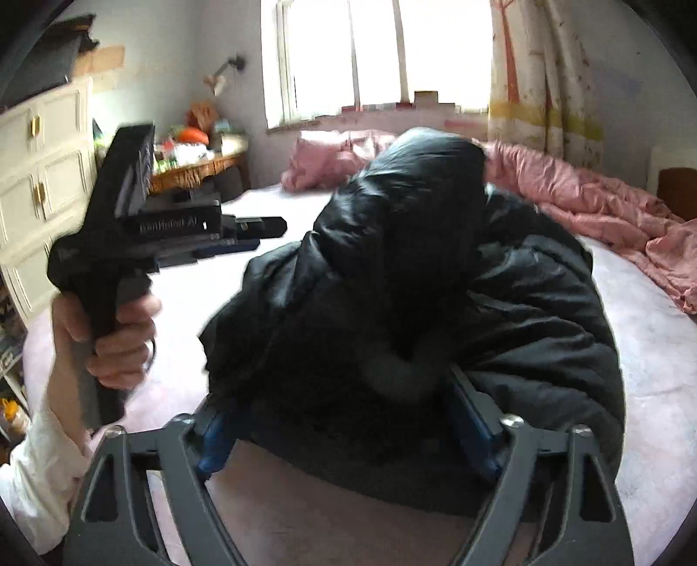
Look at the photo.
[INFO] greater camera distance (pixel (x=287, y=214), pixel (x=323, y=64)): pixel (x=323, y=64)
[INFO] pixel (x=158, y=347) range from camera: 0.243 m
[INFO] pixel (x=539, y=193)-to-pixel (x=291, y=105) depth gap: 0.701 m
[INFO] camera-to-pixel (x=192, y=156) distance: 1.152 m
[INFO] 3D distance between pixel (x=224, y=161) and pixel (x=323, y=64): 0.837 m
